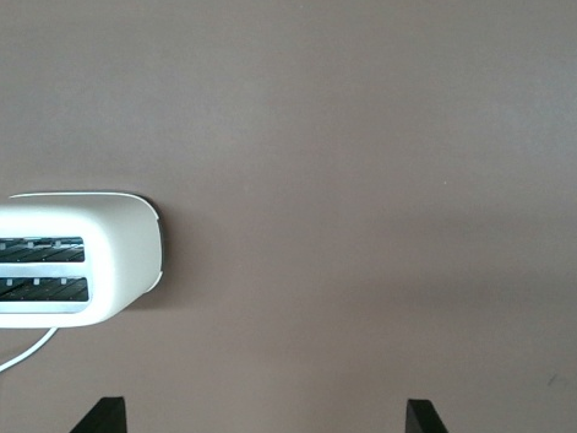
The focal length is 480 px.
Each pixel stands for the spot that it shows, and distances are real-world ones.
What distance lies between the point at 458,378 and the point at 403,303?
13.5 centimetres

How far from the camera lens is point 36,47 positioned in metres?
0.61

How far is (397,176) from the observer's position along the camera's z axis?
0.61 m

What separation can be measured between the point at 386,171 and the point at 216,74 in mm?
248

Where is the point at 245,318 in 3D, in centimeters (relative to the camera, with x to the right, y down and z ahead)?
(-5.9, 14.0, 64.6)

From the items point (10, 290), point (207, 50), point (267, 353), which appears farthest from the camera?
point (267, 353)

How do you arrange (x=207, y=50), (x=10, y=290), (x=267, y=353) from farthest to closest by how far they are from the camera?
(x=267, y=353)
(x=207, y=50)
(x=10, y=290)

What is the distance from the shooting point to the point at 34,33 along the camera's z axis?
613mm

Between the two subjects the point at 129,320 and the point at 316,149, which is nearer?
the point at 316,149

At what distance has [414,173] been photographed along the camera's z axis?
61.2cm

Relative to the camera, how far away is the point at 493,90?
1.956 ft

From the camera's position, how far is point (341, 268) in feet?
2.07

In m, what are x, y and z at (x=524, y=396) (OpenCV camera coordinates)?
(0.332, 0.252, 0.641)

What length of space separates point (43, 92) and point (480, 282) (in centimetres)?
62.3

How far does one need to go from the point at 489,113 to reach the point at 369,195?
0.18 m

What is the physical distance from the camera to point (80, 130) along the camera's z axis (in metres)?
0.62

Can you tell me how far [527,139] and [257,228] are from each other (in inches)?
14.27

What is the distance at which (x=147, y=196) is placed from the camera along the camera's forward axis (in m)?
0.63

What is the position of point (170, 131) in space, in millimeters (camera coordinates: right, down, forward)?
(-151, -108, 620)

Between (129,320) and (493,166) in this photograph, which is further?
(129,320)

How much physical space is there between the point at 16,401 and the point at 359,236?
550mm

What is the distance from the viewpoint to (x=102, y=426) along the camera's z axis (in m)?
0.13
